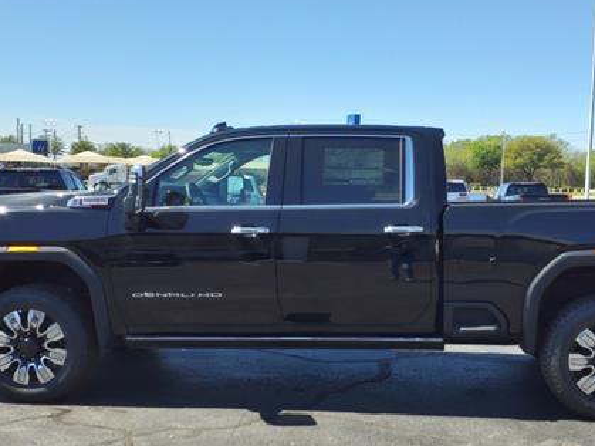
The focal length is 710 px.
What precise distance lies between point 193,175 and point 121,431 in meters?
1.78

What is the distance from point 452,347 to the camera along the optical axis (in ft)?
22.1

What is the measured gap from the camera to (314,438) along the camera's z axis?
4.37 meters

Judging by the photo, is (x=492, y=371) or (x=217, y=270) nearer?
(x=217, y=270)

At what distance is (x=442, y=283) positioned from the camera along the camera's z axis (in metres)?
4.70

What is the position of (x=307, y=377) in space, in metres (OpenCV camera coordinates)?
(0.08, 1.26, 5.76)

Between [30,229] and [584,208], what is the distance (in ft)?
12.4

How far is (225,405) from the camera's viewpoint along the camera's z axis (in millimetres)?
5077

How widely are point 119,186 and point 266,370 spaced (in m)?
1.96

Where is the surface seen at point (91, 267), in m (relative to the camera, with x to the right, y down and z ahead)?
(-1.42, 0.31, 5.01)

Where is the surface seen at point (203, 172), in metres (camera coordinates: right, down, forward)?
(-0.65, -0.35, 5.05)

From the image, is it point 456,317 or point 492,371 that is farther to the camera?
point 492,371

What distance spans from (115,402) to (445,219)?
2.71 m

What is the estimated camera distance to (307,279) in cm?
479

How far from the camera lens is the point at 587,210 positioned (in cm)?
455

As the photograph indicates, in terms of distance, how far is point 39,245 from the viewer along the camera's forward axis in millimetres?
5058

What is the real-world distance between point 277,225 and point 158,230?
83 cm

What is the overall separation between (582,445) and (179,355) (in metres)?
3.72

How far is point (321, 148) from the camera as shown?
4994mm

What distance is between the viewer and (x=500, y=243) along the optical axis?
4.61 meters
